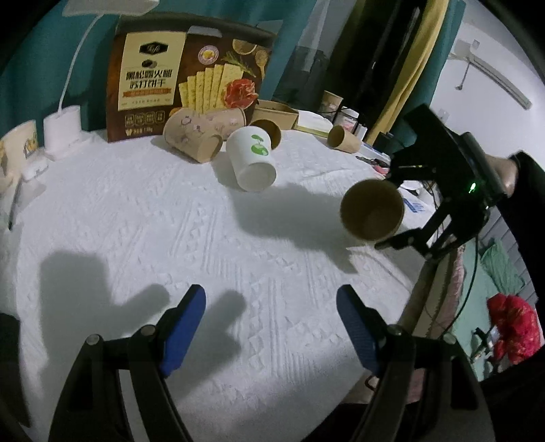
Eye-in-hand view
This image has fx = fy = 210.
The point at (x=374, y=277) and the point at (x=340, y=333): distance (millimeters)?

Straight line: 104 mm.

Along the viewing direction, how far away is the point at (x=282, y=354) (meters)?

Close to 0.152 m.

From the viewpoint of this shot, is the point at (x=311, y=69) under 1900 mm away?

Yes

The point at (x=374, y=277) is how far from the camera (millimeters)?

Looks like 247 mm.

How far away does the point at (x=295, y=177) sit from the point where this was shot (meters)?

Close to 0.363 m.

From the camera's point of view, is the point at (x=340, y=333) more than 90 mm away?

Yes

